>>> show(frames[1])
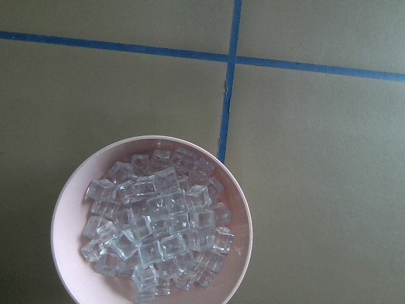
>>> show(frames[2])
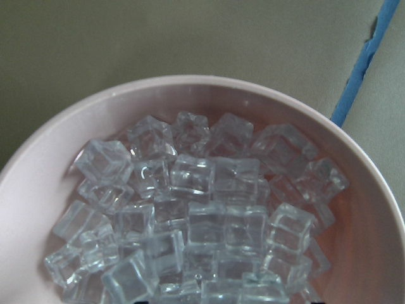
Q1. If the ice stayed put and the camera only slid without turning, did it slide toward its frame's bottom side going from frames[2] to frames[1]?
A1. no

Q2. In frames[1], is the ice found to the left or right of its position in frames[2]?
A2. right

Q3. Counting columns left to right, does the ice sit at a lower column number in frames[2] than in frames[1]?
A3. yes

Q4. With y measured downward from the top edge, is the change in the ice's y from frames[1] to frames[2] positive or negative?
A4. negative

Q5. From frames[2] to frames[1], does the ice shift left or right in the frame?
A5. right

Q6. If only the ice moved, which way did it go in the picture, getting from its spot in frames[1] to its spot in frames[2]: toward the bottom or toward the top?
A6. toward the top

